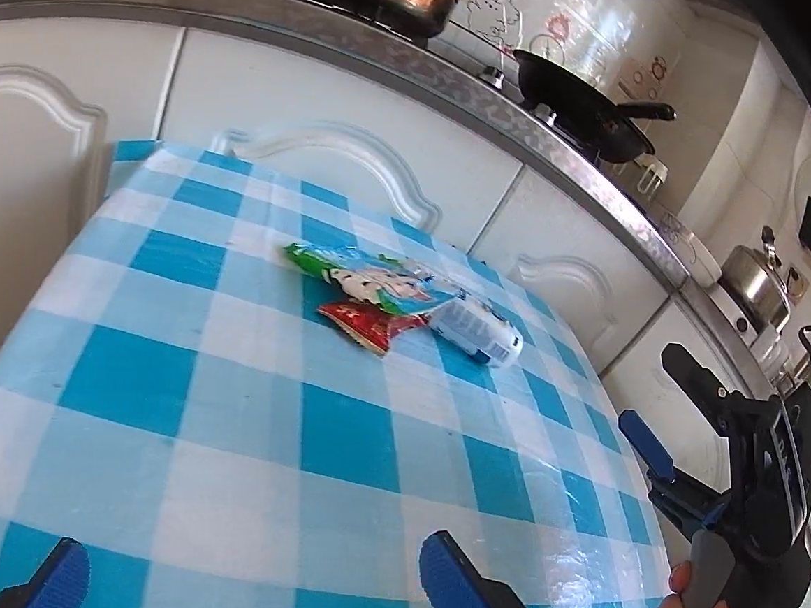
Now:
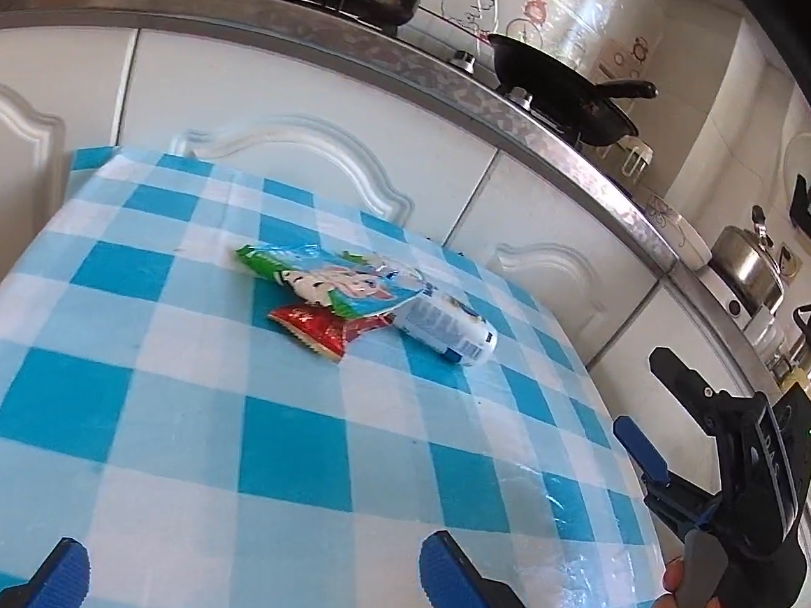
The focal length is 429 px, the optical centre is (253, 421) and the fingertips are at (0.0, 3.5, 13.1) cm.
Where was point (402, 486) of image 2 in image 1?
[441, 473]
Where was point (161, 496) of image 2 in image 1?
[230, 471]
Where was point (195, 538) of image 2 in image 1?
[264, 511]
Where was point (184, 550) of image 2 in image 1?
[254, 522]
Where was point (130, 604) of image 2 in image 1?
[204, 572]
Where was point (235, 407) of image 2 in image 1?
[293, 392]
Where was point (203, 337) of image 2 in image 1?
[259, 326]
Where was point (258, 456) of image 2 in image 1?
[316, 438]
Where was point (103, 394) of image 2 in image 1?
[170, 373]
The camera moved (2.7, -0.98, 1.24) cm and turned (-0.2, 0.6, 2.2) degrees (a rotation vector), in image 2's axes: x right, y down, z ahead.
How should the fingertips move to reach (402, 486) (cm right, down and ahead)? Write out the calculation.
Match in image 1: (441, 473)
Lens distortion: too large to triangulate
Depth: about 21.6 cm
Right of the camera: about 7.9 cm
Down from the camera: about 3.5 cm
From the fingertips = (right, down, depth) - fingertips = (7.9, 3.5, 21.6) - (0.0, 3.5, 13.1) = (7.9, 0.0, 8.5) cm
Between the fingers? no
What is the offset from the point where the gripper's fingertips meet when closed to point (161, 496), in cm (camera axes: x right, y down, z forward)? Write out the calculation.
Match in image 1: (230, 471)
Lens distortion: small
Corrected for the turn = (230, 471) rotated by (0.2, -0.6, -2.2) degrees = (227, 470)
Parallax in x = 227 - 161 = 66 px
Pixels from centre = 227 - 253 = -26 px
Depth = (focal length * move right - pixels from centre * move ahead) / parallax = (429 * 2.7 - (-26) * 1.24) / 66 = (1158.3 - (-32.24)) / 66 = 1190.54 / 66 = 18.0 cm
Right of the camera = (x - centre x) * depth / focal length = (161 - 253) * 18.0 / 429 = -3.9 cm
Down from the camera = (y - centre y) * depth / focal length = (496 - 421) * 18.0 / 429 = 3.1 cm
From the fingertips = (right, down, depth) - fingertips = (-3.9, 3.1, 18.0) - (0.0, 3.5, 13.1) = (-3.9, -0.4, 4.9) cm
Between the fingers? no
